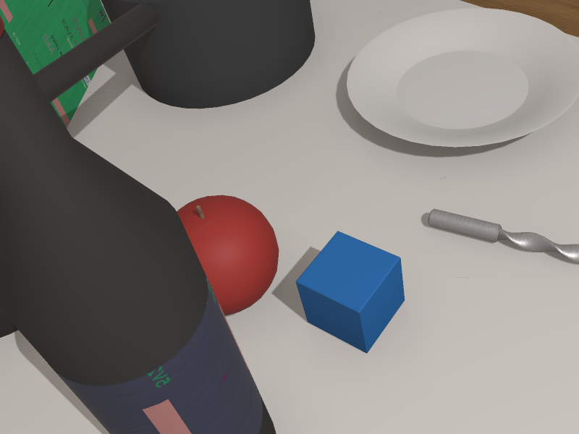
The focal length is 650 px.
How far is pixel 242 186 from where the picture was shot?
545mm

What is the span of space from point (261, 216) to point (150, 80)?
0.864 feet

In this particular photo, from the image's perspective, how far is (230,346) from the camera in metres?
0.308

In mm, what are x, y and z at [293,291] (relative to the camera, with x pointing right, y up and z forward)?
(3, -53, 462)

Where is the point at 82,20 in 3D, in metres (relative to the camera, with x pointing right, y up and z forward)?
(-0.219, 0.208, 0.689)

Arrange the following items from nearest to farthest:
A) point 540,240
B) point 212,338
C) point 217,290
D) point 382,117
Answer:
point 212,338 → point 217,290 → point 540,240 → point 382,117

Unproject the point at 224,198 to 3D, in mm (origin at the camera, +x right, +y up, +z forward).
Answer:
(-44, 12, 436)

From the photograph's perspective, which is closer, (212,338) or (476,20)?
(212,338)

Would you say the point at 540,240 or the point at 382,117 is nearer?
the point at 540,240

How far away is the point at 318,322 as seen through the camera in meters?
0.430

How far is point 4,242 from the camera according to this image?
0.223 m

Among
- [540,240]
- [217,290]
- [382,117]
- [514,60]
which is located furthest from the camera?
[514,60]

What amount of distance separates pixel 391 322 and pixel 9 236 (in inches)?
10.70

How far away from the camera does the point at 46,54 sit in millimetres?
621

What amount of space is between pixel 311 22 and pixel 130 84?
0.653 feet

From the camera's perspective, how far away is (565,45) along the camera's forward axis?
0.560 meters

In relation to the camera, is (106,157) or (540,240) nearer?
(540,240)

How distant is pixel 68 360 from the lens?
24.7cm

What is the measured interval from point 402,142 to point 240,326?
0.692 feet

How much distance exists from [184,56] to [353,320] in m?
0.312

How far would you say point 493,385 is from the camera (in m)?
0.387

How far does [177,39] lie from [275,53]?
93 mm

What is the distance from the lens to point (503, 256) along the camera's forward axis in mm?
449
